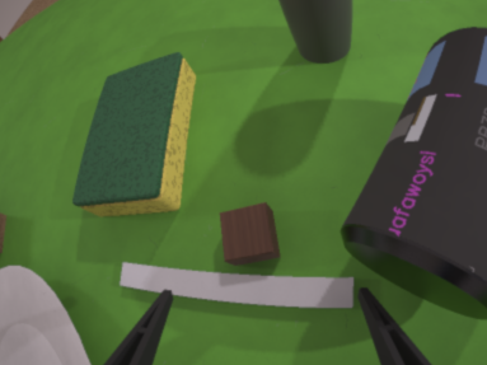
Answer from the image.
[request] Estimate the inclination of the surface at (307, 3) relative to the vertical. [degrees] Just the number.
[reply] 2
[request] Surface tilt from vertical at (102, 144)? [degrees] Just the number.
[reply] 90
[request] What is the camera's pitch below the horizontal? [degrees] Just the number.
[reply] 61
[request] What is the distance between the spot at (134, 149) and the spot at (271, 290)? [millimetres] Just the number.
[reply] 116
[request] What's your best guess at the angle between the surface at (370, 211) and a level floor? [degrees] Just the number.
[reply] 50
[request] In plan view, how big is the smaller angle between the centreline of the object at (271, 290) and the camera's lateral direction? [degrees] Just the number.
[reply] 6
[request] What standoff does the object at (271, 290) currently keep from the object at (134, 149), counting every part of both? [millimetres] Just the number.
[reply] 33
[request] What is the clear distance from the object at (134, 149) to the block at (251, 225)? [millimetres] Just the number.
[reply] 35
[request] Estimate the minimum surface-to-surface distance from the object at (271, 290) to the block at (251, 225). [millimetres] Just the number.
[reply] 5
